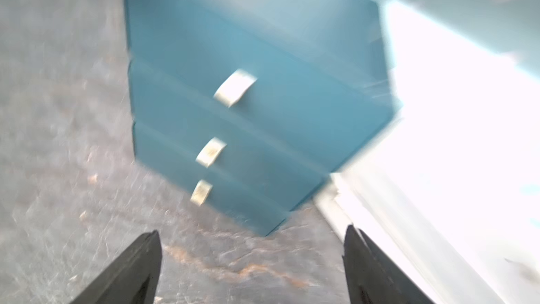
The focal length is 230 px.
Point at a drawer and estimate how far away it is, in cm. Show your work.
Pixel: (258, 215)
Endpoints: (133, 137), (277, 226)
Size in pixels = √((277 − 133)² + (226 − 137)²) = 169 px
Physical size ≈ 18.5 cm
Depth = focal length × physical size / size in pixels = 230 × 18.5 / 169 = 25.2 cm
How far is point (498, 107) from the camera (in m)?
0.366
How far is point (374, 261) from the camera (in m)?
0.079
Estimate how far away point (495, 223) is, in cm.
24.3
